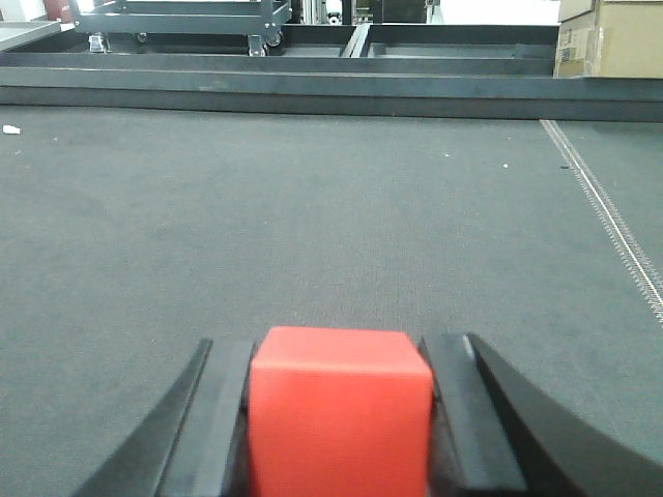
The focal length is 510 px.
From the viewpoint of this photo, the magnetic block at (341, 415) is 0.093 m away.
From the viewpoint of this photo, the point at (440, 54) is 1.774 m away.
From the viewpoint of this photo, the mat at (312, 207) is 0.724 m away.
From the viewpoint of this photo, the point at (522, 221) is 0.680 m away.
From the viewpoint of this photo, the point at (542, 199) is 0.729 m away.
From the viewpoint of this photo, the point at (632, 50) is 0.885 m away.
